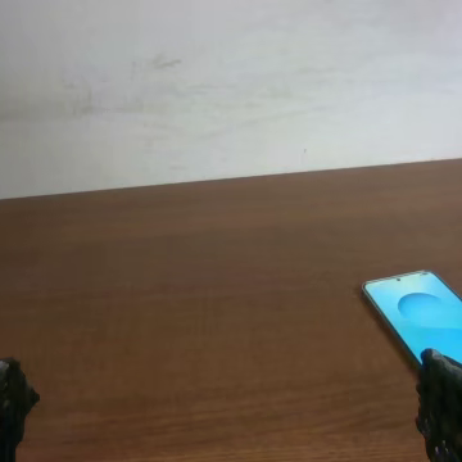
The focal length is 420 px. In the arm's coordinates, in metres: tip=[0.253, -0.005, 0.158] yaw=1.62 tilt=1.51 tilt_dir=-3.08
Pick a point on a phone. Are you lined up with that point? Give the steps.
Phone: at (429, 316)
Where the gripper would land if lowered vertically: below the picture
Error right in the picture ≈ 0.152 m
Error up in the picture ≈ 0.194 m
Picture right, in the arm's axes = (cos(yaw), sin(yaw)) = (cos(1.62), sin(1.62)) = (-0.049, 0.999)
Picture up, in the arm's axes = (-sin(yaw), cos(yaw)) = (-0.999, -0.049)
Move = error right × picture right + error up × picture up = 0.152 × (-0.049, 0.999) + 0.194 × (-0.999, -0.049) = (-0.201, 0.142) m
New position = tip + move = (0.253, -0.005) + (-0.201, 0.142) = (0.052, 0.137) m
Length of the move = √((-0.201)² + 0.142²) = 0.246 m
Lined up (within 0.02 m)? 0.246 ≥ 0.02, so no
